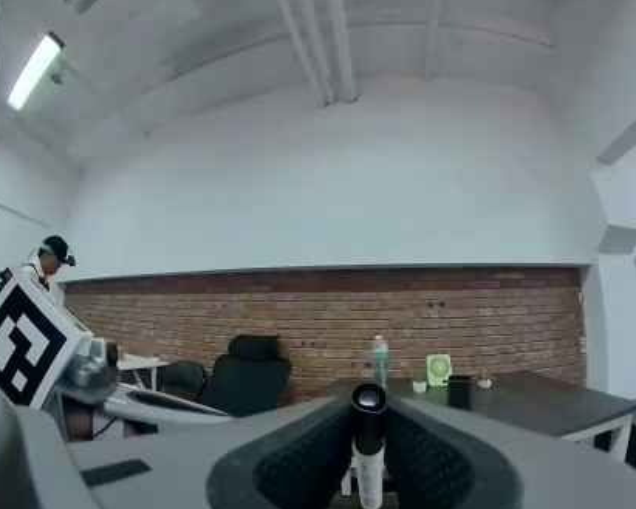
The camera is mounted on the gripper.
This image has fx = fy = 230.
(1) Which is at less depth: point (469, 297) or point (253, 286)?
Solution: point (469, 297)
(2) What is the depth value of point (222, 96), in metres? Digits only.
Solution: 2.17
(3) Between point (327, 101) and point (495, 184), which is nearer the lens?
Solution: point (495, 184)
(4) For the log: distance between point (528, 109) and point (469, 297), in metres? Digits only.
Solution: 1.75
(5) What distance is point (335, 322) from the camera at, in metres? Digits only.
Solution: 1.40
